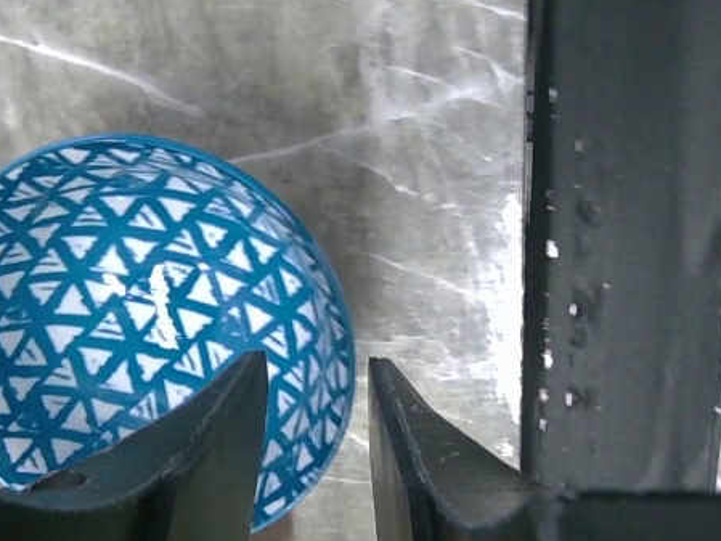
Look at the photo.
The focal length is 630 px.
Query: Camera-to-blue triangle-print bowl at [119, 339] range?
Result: Approximately 20.7 cm.
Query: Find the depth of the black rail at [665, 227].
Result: The depth is 20.3 cm.
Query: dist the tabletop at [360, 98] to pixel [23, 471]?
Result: Around 15.2 cm, point to point.
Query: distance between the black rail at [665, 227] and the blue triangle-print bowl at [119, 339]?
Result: approx 18.2 cm
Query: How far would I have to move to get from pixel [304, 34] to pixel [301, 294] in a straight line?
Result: Somewhere around 8.1 cm.
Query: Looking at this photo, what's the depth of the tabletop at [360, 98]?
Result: Close to 20.1 cm.
